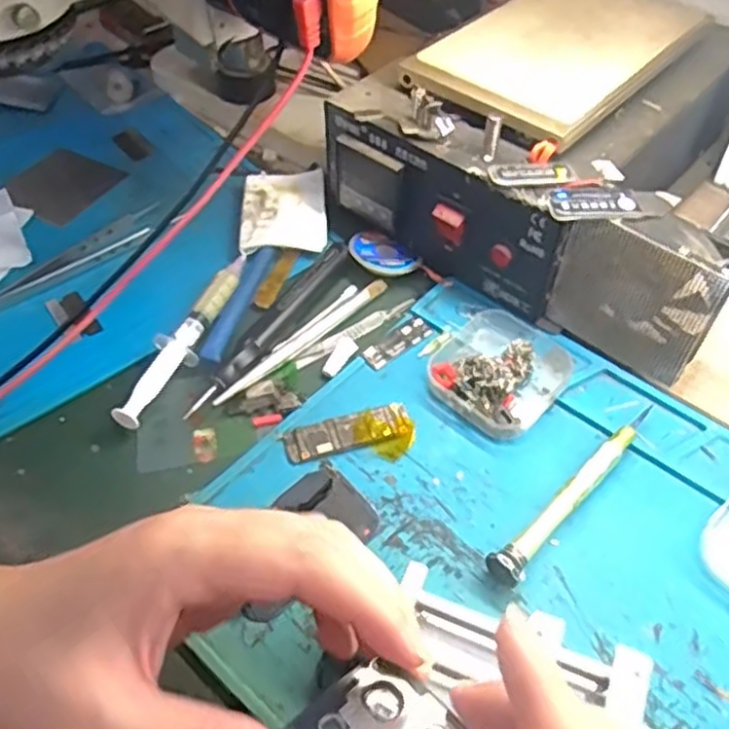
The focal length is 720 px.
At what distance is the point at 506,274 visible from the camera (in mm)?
399

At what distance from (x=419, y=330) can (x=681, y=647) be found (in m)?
0.20

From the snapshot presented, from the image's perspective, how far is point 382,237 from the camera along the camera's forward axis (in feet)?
1.50

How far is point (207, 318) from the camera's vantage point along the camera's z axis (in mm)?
413

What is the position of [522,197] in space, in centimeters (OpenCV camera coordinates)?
(8.0, -8.5, 36.2)

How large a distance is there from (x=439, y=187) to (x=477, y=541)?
0.19 meters

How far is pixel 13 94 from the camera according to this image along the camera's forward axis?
57.0 cm

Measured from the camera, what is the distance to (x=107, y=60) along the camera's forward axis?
0.61 m

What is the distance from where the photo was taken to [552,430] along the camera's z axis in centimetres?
37.3

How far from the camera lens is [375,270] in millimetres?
438

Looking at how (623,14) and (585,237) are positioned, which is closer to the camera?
(585,237)

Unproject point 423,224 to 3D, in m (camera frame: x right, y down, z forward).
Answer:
(0.035, -0.083, 0.422)

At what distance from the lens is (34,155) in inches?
20.78

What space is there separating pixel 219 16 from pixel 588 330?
30.4 centimetres

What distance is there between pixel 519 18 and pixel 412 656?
1.291 feet

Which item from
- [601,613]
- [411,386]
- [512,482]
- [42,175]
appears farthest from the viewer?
[42,175]

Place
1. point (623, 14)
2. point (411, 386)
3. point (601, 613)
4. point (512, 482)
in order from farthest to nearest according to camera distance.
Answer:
point (623, 14) → point (411, 386) → point (512, 482) → point (601, 613)

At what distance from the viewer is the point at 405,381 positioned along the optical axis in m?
0.39

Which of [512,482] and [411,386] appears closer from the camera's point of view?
[512,482]

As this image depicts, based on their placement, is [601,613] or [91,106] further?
[91,106]

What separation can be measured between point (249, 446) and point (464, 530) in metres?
0.12

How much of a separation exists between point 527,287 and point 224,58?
272 millimetres

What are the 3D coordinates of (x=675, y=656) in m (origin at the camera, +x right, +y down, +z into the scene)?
(0.129, 0.120, 0.301)
